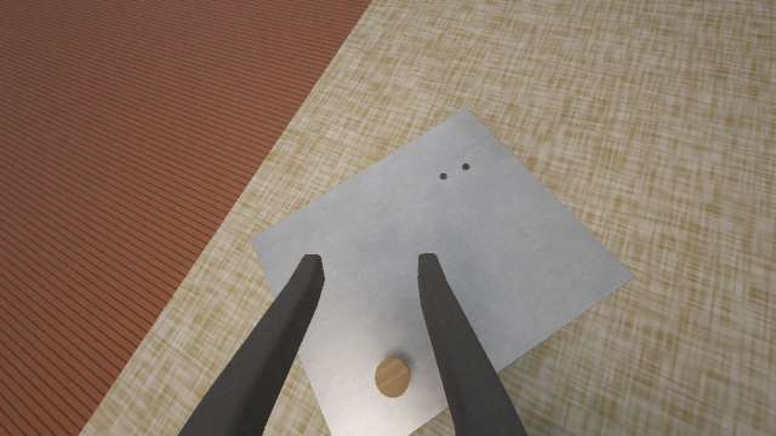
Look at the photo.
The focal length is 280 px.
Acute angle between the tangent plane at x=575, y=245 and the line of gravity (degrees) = 90 deg
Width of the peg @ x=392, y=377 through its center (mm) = 22 millimeters
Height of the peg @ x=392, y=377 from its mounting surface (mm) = 9 millimeters
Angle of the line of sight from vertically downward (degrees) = 22 deg
